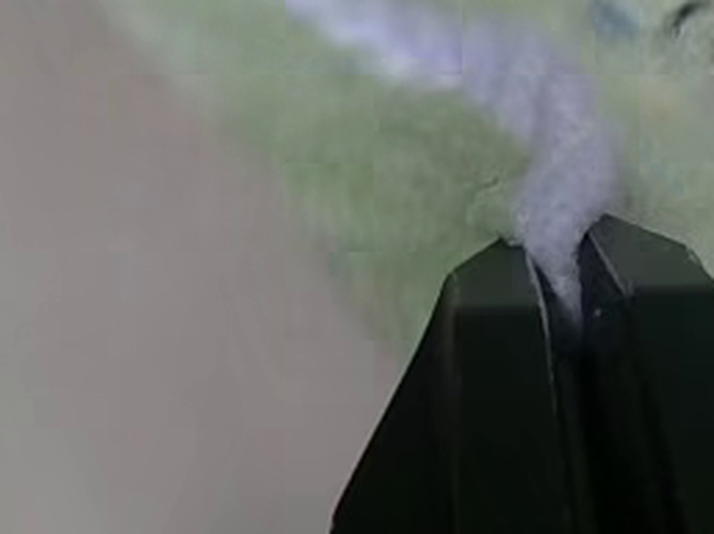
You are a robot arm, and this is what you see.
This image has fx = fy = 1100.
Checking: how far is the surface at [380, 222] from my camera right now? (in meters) 0.113 metres
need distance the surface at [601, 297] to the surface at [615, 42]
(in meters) 0.071 metres
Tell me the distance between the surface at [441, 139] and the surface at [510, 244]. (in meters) 0.029 metres
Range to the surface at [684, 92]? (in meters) 0.140 metres
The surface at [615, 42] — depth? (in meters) 0.140 metres
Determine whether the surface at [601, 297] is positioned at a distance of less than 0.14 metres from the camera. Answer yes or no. yes
